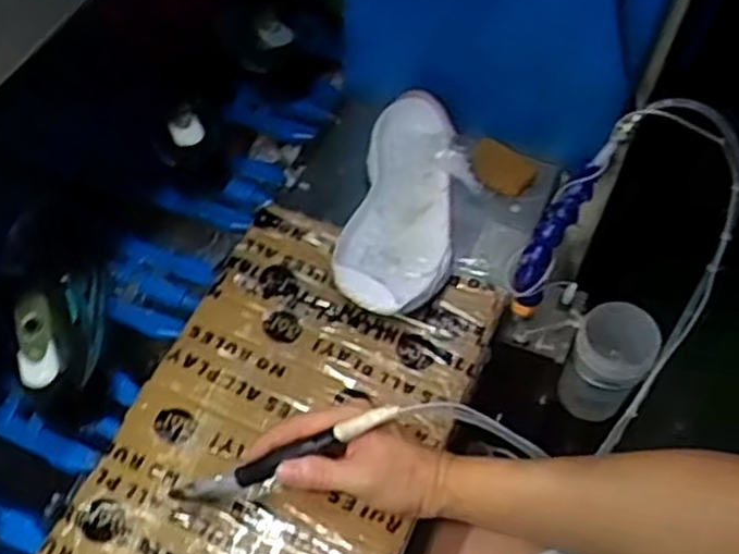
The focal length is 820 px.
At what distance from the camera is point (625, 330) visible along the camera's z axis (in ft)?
2.673

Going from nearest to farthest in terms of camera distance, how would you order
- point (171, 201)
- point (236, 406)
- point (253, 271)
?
point (236, 406), point (253, 271), point (171, 201)

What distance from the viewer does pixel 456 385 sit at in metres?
0.687

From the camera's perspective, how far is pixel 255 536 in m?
0.600

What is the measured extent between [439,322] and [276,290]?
0.146m

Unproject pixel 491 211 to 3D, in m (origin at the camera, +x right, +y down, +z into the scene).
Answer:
(0.116, -0.062, 0.787)

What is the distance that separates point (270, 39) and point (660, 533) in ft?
1.986

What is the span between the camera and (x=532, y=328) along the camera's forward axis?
0.780m

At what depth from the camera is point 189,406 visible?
0.654 meters

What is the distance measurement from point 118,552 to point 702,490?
400mm

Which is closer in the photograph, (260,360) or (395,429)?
(395,429)

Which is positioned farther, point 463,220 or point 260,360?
point 463,220

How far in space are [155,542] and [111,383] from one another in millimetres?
170

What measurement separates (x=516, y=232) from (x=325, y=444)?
0.319 m

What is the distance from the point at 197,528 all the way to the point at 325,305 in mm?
218

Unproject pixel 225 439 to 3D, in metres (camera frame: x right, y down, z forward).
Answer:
(-0.114, 0.129, 0.642)

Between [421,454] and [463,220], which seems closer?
[421,454]

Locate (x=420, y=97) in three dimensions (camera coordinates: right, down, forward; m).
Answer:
(0.050, -0.178, 0.811)

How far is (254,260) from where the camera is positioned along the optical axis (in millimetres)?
740

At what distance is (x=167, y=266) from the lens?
0.795m

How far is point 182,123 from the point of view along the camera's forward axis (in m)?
0.763

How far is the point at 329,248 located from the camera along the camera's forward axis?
2.458 feet

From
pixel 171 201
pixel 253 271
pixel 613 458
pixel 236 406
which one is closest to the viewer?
pixel 613 458
